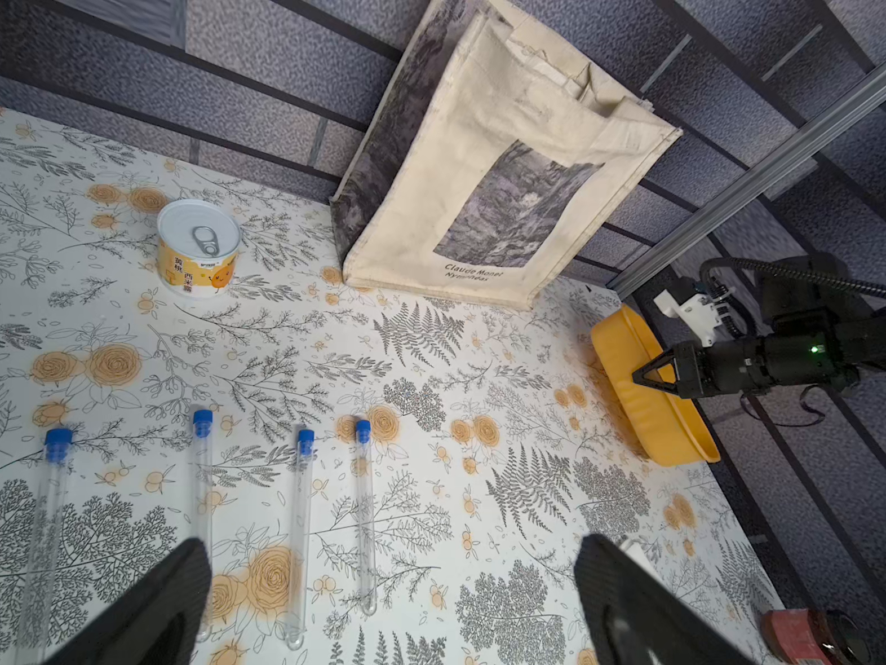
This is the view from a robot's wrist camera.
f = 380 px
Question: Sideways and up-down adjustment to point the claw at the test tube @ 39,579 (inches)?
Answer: left: 9, down: 6

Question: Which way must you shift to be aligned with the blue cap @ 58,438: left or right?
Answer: left

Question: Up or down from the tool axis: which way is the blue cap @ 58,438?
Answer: down

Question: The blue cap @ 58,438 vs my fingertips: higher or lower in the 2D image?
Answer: higher

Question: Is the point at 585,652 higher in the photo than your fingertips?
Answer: no

